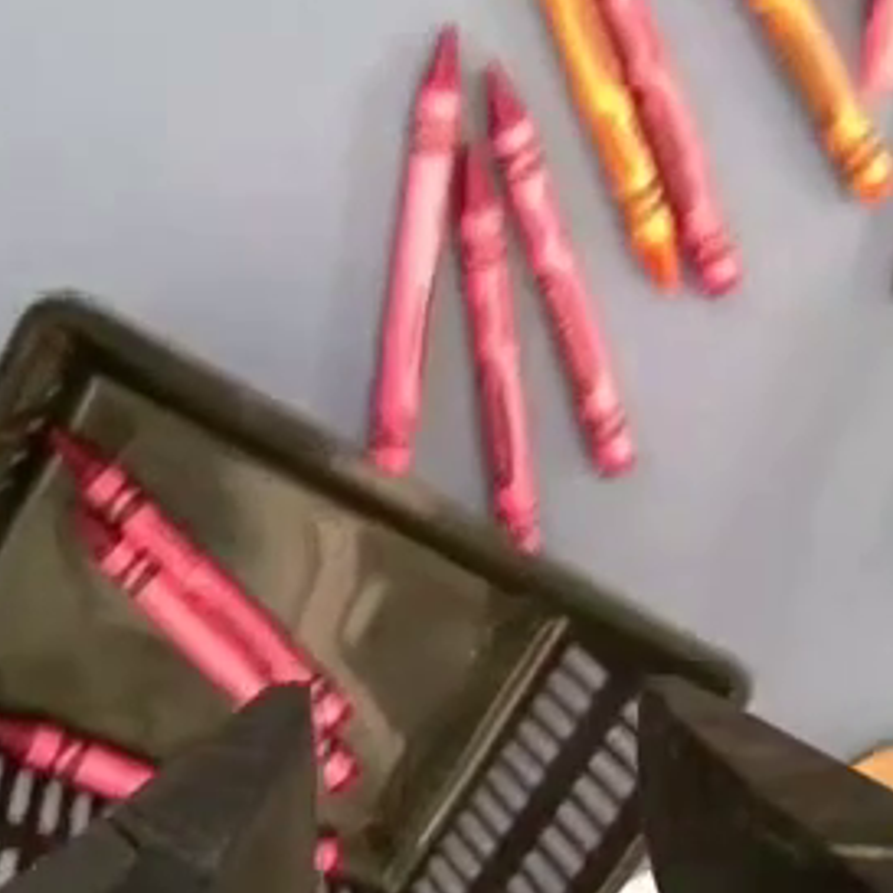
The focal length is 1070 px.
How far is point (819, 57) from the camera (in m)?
0.225
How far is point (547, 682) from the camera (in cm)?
25.2
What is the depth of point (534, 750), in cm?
24.8
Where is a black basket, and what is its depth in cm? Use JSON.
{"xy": [502, 662], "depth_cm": 25.7}
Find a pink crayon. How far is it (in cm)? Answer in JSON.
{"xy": [547, 243], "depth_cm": 22.4}
